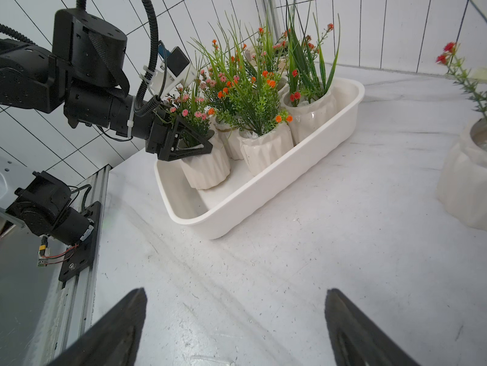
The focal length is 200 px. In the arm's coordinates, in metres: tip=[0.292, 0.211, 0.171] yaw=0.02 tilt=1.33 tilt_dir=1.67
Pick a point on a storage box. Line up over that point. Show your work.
Storage box: at (259, 190)
Where the gripper would land: below the picture
Gap right in the picture ≈ 0.000 m
Gap up in the picture ≈ 0.169 m
Picture right, in the arm's axes = (cos(yaw), sin(yaw)) = (cos(0.02), sin(0.02)) = (1.000, 0.020)
Picture up, in the arm's axes = (-sin(yaw), cos(yaw)) = (-0.020, 1.000)
Move = gap right · picture right + gap up · picture up = 0.000 · (1.000, 0.020) + 0.169 · (-0.020, 1.000) = (-0.003, 0.169) m
Target = tip + move = (0.292, 0.211) + (-0.003, 0.169) = (0.289, 0.380) m
Distance to move = √((-0.003)² + 0.169²) = 0.169 m
Lined up before moving (within 0.02 m)? 0.169 ≥ 0.02, so no
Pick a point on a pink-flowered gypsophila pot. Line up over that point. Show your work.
Pink-flowered gypsophila pot: at (206, 171)
Where the gripper would land: below the picture
Gap right in the picture ≈ -0.093 m
Gap up in the picture ≈ 0.255 m
Picture right, in the arm's axes = (cos(yaw), sin(yaw)) = (cos(0.02), sin(0.02)) = (1.000, 0.020)
Picture up, in the arm's axes = (-sin(yaw), cos(yaw)) = (-0.020, 1.000)
Move = gap right · picture right + gap up · picture up = -0.093 · (1.000, 0.020) + 0.255 · (-0.020, 1.000) = (-0.098, 0.253) m
Target = tip + move = (0.292, 0.211) + (-0.098, 0.253) = (0.194, 0.464) m
Distance to move = √((-0.098)² + 0.253²) = 0.271 m
Lined up before moving (within 0.02 m)? 0.271 ≥ 0.02, so no
